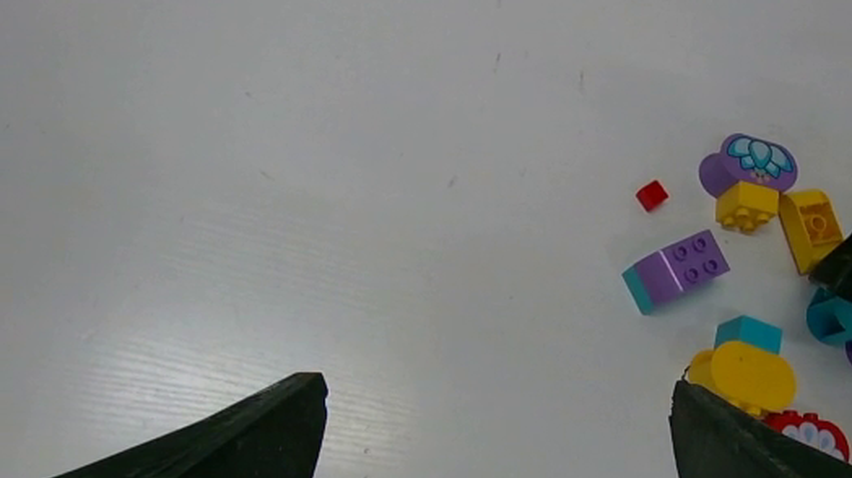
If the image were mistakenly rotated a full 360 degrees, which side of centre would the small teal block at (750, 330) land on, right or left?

right

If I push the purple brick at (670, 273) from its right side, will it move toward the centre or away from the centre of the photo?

toward the centre

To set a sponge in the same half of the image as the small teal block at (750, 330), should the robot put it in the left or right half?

right

